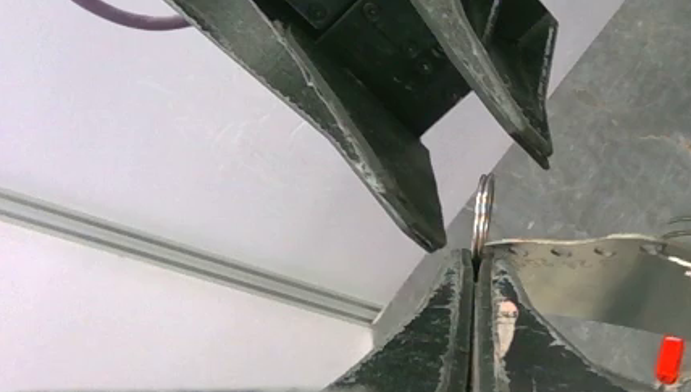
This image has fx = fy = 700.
1. Please give distance of the surface at [230, 78] from the surface at [4, 292]. Use centimeters.
About 37.1 centimeters.
2. Is the surface at [446, 352] or is the surface at [4, 292] the farther one from the camera?
The surface at [4, 292].
3. Would you say the surface at [230, 78] or the surface at [646, 155] is farther from the camera?
The surface at [230, 78].
